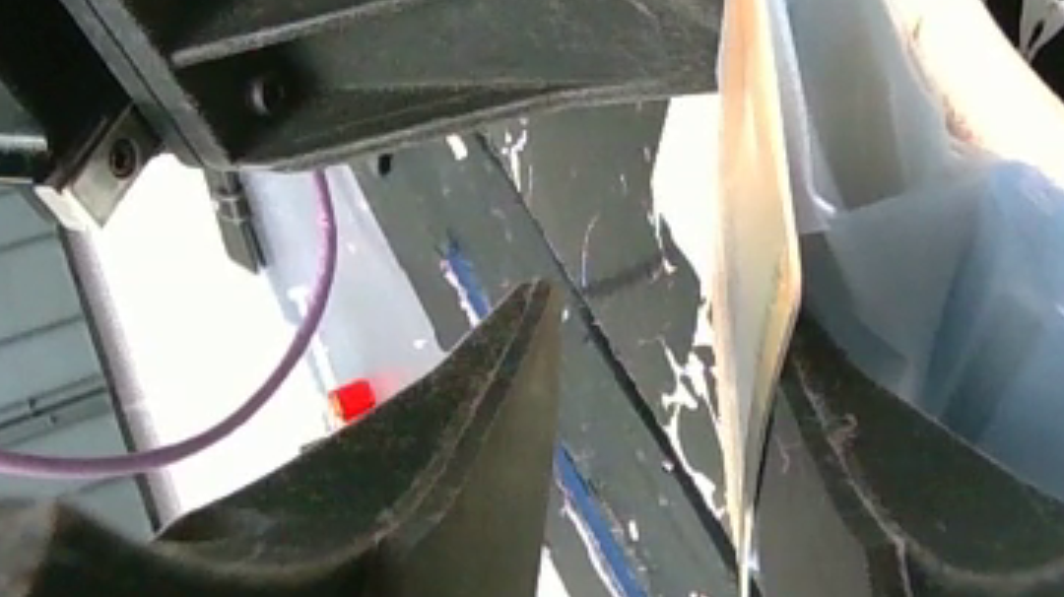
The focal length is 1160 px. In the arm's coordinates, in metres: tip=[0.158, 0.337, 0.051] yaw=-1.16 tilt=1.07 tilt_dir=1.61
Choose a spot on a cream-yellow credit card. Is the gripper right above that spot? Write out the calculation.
Cream-yellow credit card: pixel (761, 267)
Spot straight below the gripper: (874, 225)
Offset right in the image ≈ 0.013 m, after correcting for the viewing angle (in raw pixels, the point is left of the landing spot)
Offset up in the image ≈ 0.013 m, after correcting for the viewing angle (in raw pixels, the point is below the landing spot)
Image right, in the arm's axes = (cos(yaw), sin(yaw)) = (cos(-1.16), sin(-1.16)) = (0.399, -0.917)
Image up, in the arm's axes = (-sin(yaw), cos(yaw)) = (0.917, 0.399)
Move = offset right × image right + offset up × image up = 0.013 × (0.399, -0.917) + 0.013 × (0.917, 0.399) = (0.017, -0.007) m
Target = tip + move = (0.158, 0.337) + (0.017, -0.007) = (0.175, 0.330) m
Distance to move = √(0.017² + (-0.007)²) = 0.018 m
Lined up (within 0.02 m)? 0.018 < 0.02, so yes
